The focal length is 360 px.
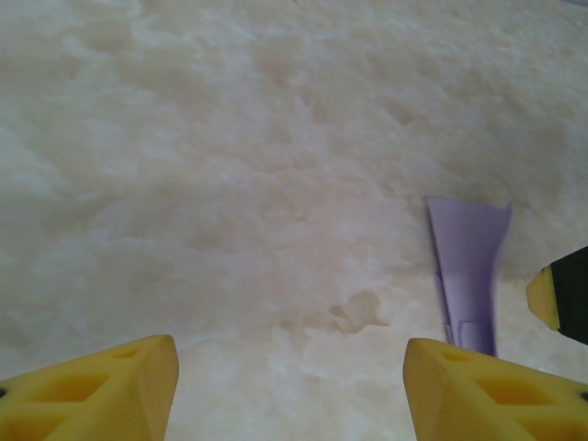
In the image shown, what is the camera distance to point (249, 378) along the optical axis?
0.697 ft

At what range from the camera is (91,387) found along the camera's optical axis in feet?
0.237

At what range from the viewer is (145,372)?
7.6 cm

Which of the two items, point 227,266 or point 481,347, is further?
point 481,347

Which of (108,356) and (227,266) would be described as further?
(227,266)

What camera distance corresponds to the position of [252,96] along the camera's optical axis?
29.4cm

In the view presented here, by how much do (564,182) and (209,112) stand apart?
0.369 m

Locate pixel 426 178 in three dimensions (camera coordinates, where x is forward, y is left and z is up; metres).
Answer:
(0.319, -0.123, 0.040)

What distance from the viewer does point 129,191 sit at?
234 millimetres

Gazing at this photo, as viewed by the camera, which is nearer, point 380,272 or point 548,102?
point 380,272

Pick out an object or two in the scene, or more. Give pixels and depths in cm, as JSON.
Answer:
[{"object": "paper plane", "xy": [467, 266], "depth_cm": 29.4}]

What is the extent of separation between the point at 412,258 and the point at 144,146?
0.214 metres

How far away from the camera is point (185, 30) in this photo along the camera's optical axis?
11.80 inches

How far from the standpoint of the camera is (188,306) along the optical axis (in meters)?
0.218

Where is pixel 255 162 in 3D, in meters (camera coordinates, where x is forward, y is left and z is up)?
(0.272, 0.024, 0.046)

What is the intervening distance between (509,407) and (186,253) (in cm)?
19.8

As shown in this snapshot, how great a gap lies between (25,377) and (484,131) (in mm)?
412

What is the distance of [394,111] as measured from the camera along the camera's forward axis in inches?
13.34
